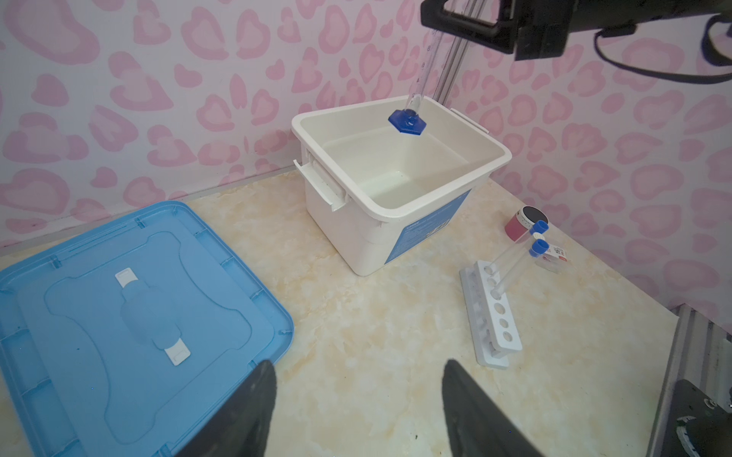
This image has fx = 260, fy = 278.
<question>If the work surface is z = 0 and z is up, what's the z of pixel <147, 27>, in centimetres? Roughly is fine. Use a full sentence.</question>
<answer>Relative to the work surface, the height of pixel <147, 27> is 24 cm.</answer>
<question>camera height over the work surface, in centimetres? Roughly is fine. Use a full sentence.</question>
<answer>The lens's height over the work surface is 37 cm.</answer>
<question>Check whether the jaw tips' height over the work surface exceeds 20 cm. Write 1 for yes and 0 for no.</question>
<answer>1</answer>
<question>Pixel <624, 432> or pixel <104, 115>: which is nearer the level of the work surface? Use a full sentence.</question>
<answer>The one that's lower is pixel <624, 432>.</answer>
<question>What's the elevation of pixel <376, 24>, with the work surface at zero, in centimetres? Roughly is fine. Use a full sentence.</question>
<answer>Relative to the work surface, the height of pixel <376, 24> is 25 cm.</answer>
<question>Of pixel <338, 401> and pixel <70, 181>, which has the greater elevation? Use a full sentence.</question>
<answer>The one that's higher is pixel <70, 181>.</answer>
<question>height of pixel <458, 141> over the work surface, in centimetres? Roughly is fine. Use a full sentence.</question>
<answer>Pixel <458, 141> is 14 cm above the work surface.</answer>
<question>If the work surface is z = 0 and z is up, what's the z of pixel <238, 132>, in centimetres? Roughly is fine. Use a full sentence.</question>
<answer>Relative to the work surface, the height of pixel <238, 132> is 8 cm.</answer>
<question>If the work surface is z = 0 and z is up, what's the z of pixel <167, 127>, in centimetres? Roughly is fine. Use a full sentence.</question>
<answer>Measured up from the work surface, pixel <167, 127> is at 11 cm.</answer>
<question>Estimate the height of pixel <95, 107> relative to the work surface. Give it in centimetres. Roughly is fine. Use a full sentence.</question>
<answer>Relative to the work surface, the height of pixel <95, 107> is 15 cm.</answer>
